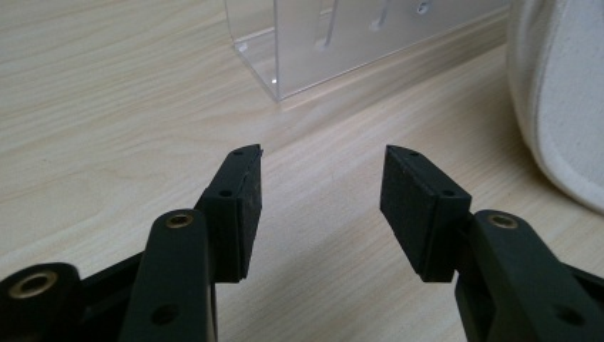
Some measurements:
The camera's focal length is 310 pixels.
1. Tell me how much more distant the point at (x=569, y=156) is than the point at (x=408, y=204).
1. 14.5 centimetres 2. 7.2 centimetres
2
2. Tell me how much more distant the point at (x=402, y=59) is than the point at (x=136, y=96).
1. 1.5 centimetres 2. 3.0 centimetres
2
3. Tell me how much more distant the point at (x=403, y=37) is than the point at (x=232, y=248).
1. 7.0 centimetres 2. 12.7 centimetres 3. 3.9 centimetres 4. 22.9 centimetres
2
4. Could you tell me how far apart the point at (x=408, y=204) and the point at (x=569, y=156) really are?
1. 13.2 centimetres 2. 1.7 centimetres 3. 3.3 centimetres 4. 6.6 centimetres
1
